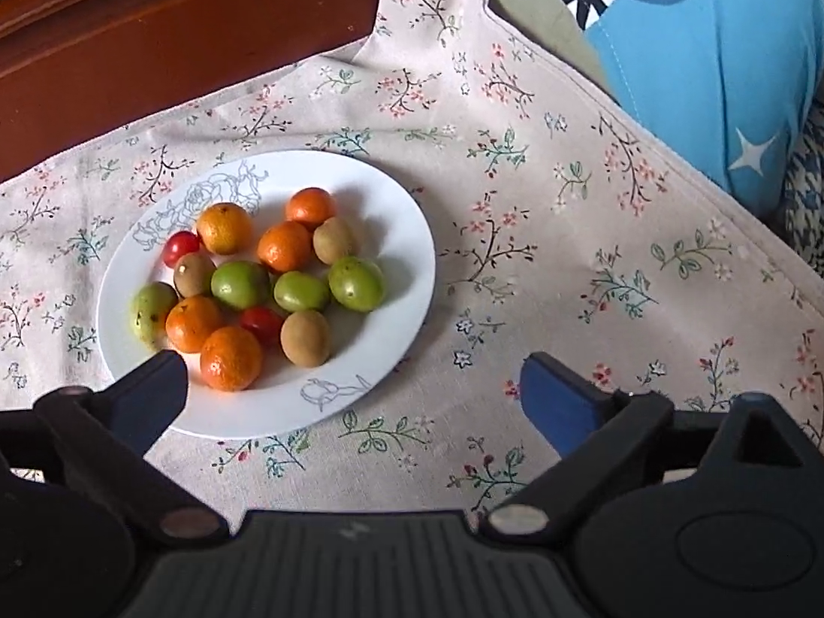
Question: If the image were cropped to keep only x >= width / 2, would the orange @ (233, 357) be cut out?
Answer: yes

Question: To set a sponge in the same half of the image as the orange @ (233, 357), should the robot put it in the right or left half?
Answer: left

